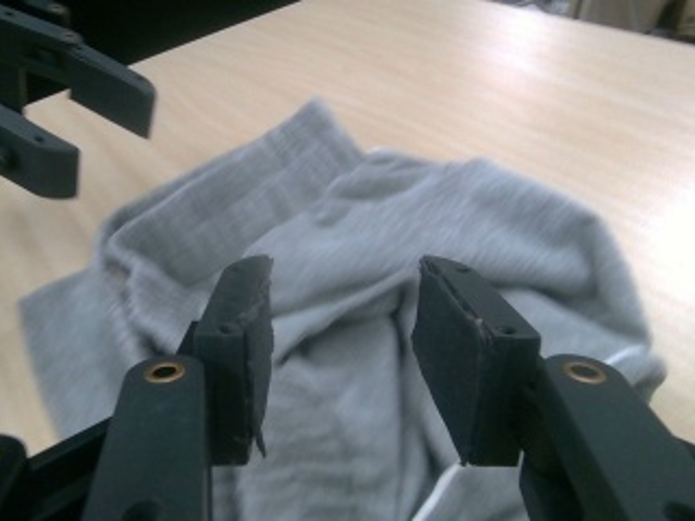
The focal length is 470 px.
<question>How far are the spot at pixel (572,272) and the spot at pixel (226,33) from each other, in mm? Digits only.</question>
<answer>422</answer>
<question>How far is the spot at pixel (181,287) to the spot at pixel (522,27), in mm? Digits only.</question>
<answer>398</answer>
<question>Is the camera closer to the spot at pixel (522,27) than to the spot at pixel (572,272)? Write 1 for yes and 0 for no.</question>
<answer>0</answer>
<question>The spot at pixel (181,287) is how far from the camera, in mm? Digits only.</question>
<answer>217</answer>
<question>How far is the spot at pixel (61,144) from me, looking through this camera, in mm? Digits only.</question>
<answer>151</answer>
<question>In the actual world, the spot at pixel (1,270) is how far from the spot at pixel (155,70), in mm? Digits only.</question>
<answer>254</answer>
